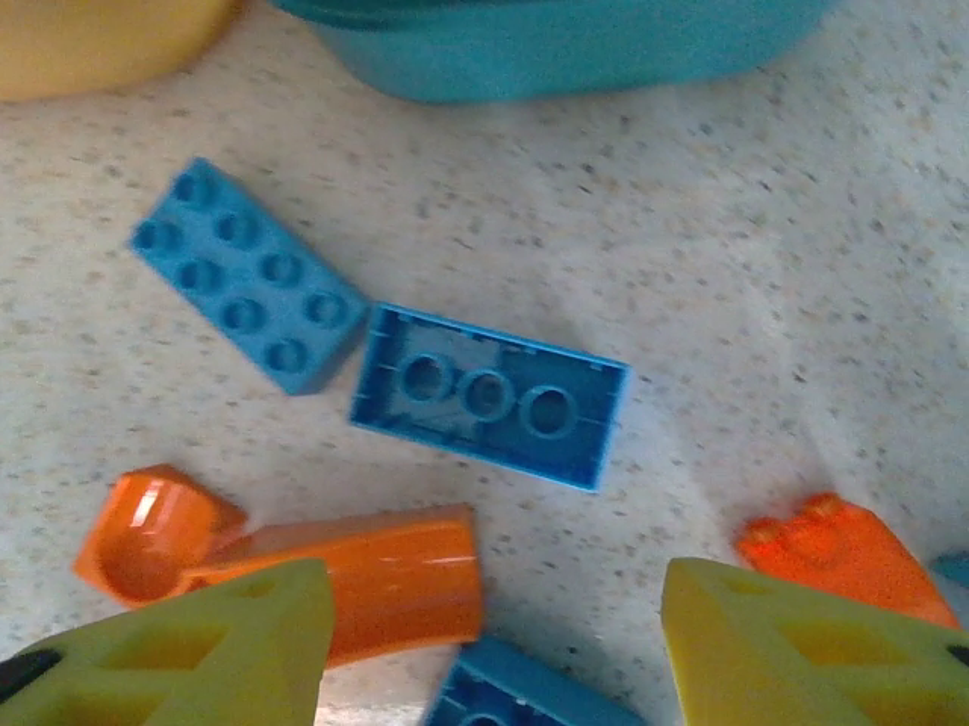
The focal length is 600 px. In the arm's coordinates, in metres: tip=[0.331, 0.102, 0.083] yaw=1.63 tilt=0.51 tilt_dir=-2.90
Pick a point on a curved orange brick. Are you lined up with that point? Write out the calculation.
Curved orange brick: at (403, 586)
Spot straight below the gripper: (522, 502)
Gap right in the image: about -0.030 m
Gap up in the image: about -0.019 m
Image right, in the arm's axes = (cos(yaw), sin(yaw)) = (cos(1.63), sin(1.63)) = (-0.059, 0.998)
Image up, in the arm's axes = (-sin(yaw), cos(yaw)) = (-0.998, -0.059)
Move = gap right * image right + gap up * image up = -0.030 * (-0.059, 0.998) + (-0.019) * (-0.998, -0.059) = (0.021, -0.029) m
New position = tip + move = (0.331, 0.102) + (0.021, -0.029) = (0.352, 0.073) m
Length of the move = sqrt(0.021^2 + (-0.029)^2) = 0.036 m
Lined up (within 0.02 m)? 0.036 >= 0.02, so no
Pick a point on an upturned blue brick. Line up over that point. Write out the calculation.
Upturned blue brick: at (488, 397)
Spot straight below the gripper: (522, 502)
Gap right in the image: about -0.006 m
Gap up in the image: about 0.029 m
Image right, in the arm's axes = (cos(yaw), sin(yaw)) = (cos(1.63), sin(1.63)) = (-0.059, 0.998)
Image up, in the arm's axes = (-sin(yaw), cos(yaw)) = (-0.998, -0.059)
Move = gap right * image right + gap up * image up = -0.006 * (-0.059, 0.998) + 0.029 * (-0.998, -0.059) = (-0.029, -0.008) m
New position = tip + move = (0.331, 0.102) + (-0.029, -0.008) = (0.302, 0.094) m
Length of the move = sqrt((-0.029)^2 + (-0.008)^2) = 0.030 m
Lined up before the move (within 0.02 m)? 0.030 >= 0.02, so no
